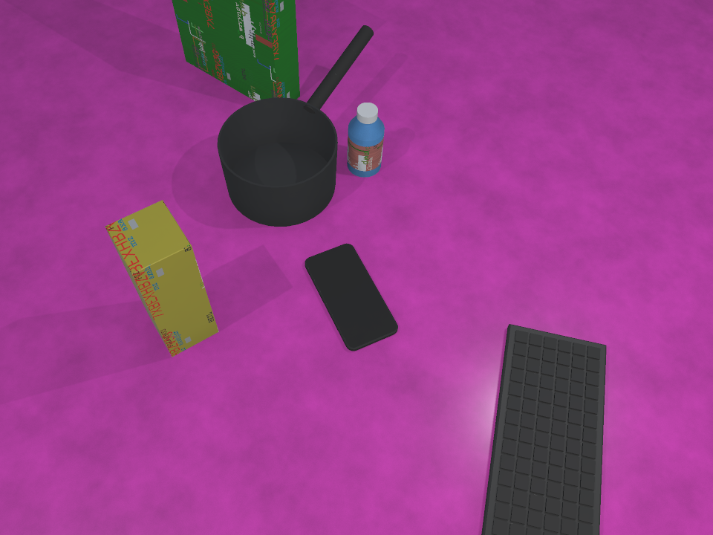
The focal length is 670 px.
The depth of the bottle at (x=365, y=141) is 97.3 centimetres.
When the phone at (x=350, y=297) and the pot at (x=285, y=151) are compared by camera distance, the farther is the pot.
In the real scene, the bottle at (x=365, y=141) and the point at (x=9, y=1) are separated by 76.6 centimetres, point to point.
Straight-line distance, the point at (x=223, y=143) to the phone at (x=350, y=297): 29.2 centimetres.
